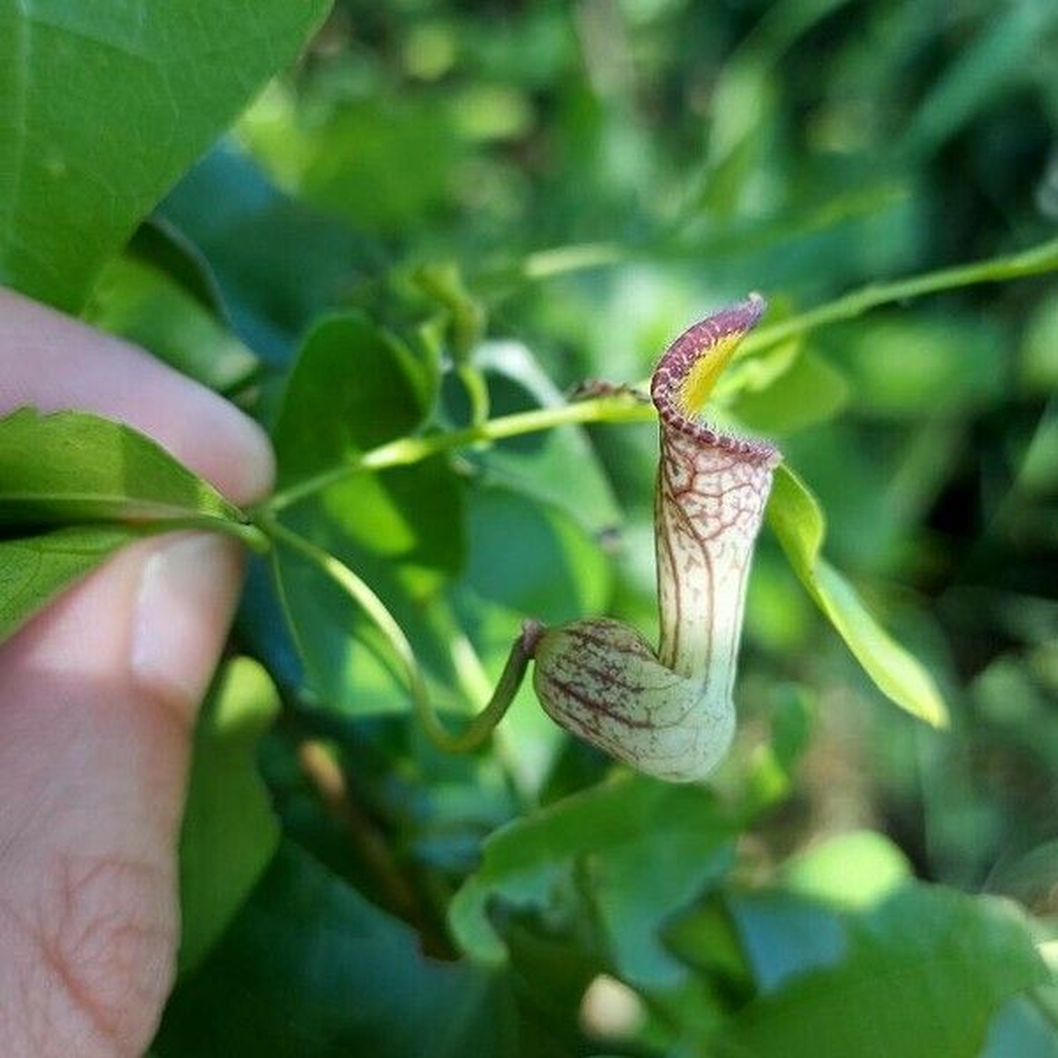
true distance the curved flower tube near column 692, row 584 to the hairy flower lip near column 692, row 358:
1.9 cm
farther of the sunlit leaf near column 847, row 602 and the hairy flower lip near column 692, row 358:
the sunlit leaf
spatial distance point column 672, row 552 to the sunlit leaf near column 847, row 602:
2.8 cm
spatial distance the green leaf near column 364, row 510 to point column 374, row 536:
0.4 cm
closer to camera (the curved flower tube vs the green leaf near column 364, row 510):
the curved flower tube
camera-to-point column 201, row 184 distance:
26.6 cm
